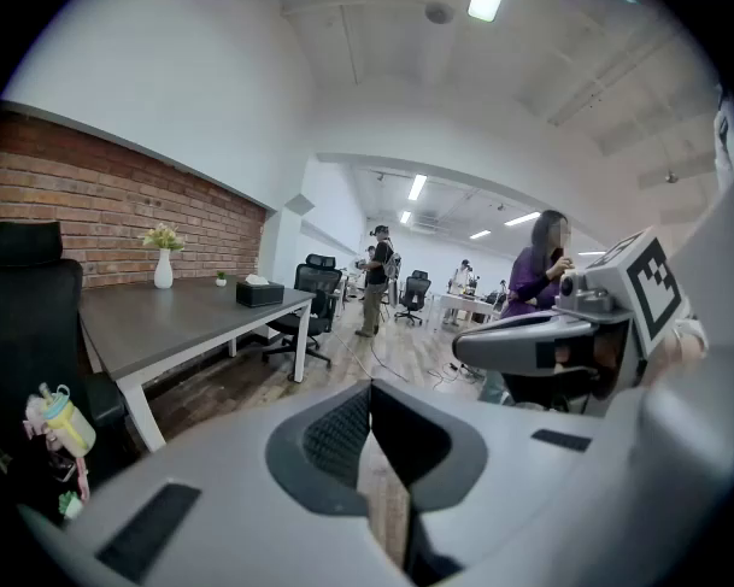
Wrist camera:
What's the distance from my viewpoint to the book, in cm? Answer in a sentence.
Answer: I don't see the book anywhere in the frame.
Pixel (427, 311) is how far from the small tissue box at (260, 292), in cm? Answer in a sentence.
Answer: The distance is about 449 centimeters.
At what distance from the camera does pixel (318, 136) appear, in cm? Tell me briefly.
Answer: 158 centimeters from the camera.
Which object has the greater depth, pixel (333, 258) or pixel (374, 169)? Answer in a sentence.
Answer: Pixel (374, 169) lies farther out.
